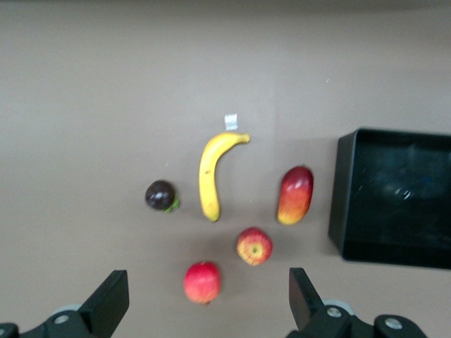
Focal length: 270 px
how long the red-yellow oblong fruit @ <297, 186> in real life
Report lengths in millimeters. around 116 mm
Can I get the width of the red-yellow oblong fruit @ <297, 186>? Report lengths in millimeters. About 61 mm across.
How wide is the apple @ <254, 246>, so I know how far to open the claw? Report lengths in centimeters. Just about 7.3 cm.
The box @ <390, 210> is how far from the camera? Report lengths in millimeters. It's roughly 575 mm from the lens.
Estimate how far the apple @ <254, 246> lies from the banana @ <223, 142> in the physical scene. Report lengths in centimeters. ~21.3 cm
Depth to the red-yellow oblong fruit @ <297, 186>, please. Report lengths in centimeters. I'd estimate 52.5 cm.
